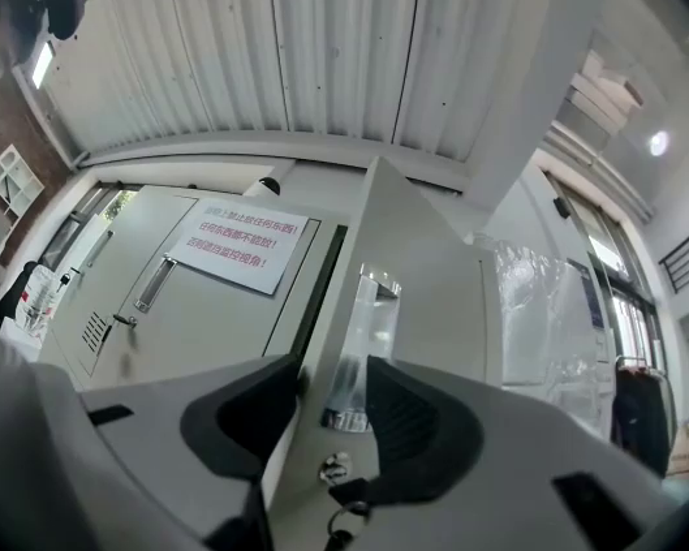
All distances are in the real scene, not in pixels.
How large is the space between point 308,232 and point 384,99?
1.15 m

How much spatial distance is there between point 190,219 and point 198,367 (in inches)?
11.33

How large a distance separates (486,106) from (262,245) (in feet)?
4.52

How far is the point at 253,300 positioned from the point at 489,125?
1.38 meters

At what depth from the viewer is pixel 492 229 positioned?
1002mm

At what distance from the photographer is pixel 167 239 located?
0.30 meters

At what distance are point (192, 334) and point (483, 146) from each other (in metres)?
1.44

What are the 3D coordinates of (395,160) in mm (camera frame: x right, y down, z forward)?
(313, -678, 1051)

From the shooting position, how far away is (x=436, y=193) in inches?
43.76

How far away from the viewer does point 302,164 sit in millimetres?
1181

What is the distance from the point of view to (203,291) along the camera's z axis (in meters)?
0.25

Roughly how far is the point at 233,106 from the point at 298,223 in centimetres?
152.5

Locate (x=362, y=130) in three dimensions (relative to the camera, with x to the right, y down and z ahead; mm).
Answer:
(133, -937, 1092)

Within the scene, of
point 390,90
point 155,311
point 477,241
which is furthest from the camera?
point 390,90

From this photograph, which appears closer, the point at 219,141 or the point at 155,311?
the point at 155,311

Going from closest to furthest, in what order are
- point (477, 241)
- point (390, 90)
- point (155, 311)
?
point (155, 311), point (477, 241), point (390, 90)

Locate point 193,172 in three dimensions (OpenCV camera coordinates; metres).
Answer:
(-1.283, -0.866, 1.269)

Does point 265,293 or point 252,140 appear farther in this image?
point 252,140

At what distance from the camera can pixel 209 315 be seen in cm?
23.8

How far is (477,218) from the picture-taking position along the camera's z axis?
40.78 inches

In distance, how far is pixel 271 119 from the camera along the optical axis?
1.11 metres

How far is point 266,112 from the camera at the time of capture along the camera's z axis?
1.06m

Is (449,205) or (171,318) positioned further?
(449,205)
